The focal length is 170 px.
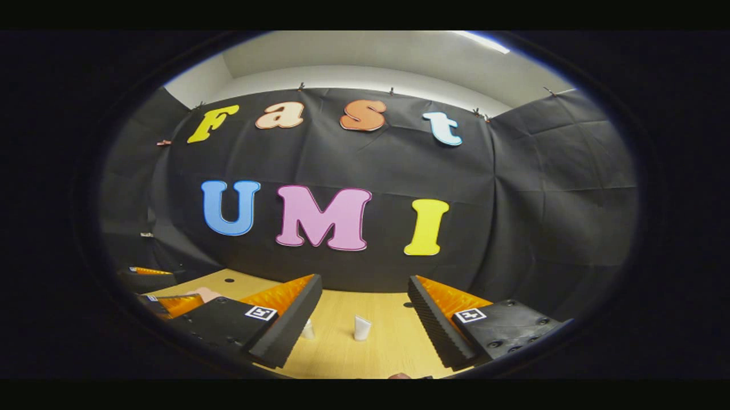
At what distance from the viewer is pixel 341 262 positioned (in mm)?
667

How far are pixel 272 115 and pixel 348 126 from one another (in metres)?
0.380

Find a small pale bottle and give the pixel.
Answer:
(308, 329)

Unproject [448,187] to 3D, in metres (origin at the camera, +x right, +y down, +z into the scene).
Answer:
(0.340, -0.145, 0.637)

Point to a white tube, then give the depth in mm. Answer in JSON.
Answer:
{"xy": [361, 328], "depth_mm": 379}

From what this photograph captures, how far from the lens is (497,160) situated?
0.614 m

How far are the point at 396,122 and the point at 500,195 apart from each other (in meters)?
0.624

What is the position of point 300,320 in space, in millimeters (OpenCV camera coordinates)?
(-41, 73, 84)

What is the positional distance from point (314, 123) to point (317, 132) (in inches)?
2.24

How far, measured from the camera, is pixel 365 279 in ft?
2.263

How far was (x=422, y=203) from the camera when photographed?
0.639m

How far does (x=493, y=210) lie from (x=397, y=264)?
0.560 meters

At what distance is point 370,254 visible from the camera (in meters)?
0.666

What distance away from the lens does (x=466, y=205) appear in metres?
0.654

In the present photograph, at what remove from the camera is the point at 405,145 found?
59.9 cm

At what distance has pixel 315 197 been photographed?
61.2 cm
